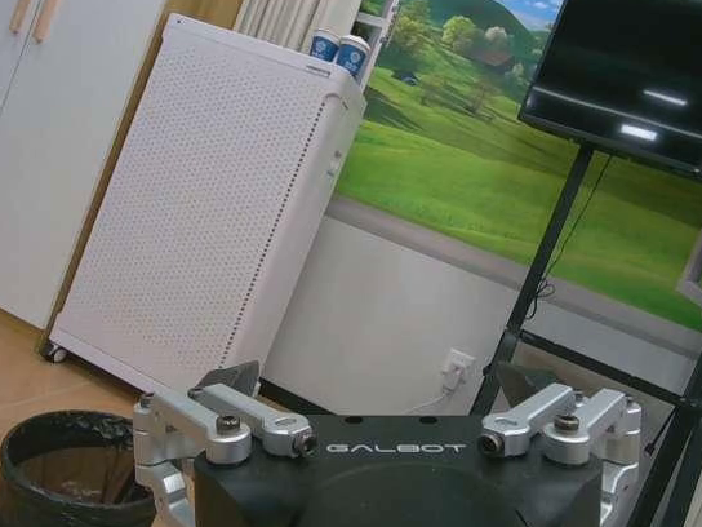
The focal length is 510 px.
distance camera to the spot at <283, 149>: 1.3 m
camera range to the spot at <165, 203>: 1.4 m
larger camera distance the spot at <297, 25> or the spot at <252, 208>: the spot at <297, 25>
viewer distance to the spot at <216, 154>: 1.3 m
